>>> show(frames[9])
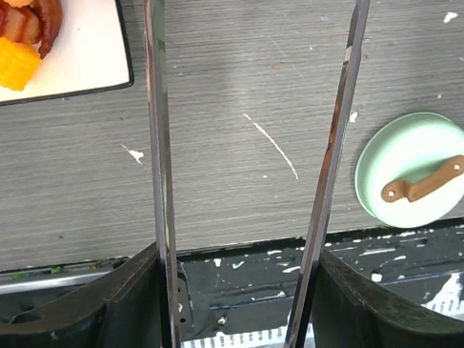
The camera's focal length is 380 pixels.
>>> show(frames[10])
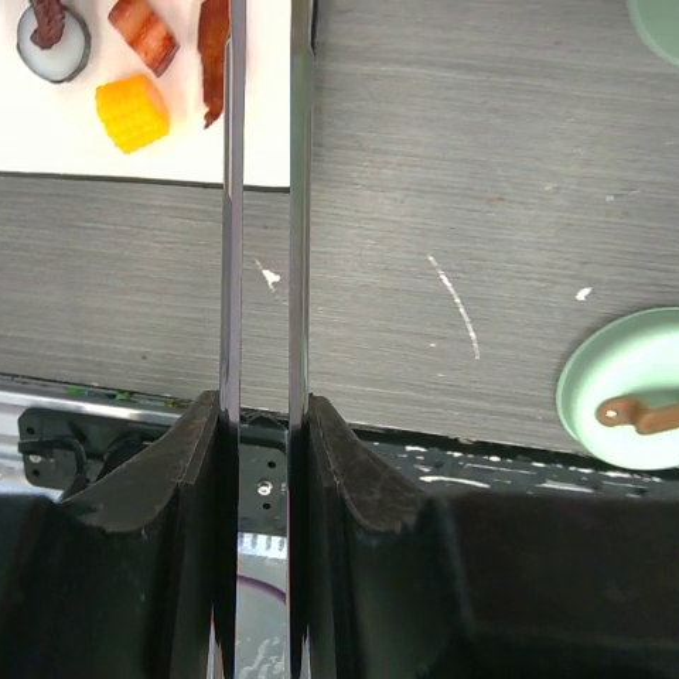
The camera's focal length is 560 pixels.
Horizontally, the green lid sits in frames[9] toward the right.
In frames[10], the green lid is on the right.
